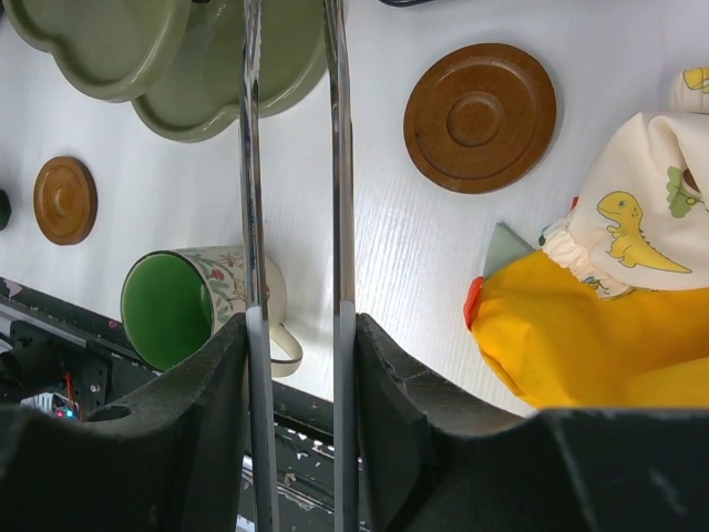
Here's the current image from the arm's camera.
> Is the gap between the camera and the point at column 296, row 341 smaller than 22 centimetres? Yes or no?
No.
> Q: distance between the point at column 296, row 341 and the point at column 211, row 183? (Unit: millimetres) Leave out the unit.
187
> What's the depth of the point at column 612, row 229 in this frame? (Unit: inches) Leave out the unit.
11.1
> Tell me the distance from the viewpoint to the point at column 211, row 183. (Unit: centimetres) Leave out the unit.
47.8
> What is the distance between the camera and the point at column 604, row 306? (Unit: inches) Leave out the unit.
13.3
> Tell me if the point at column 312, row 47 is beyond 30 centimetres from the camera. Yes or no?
Yes.
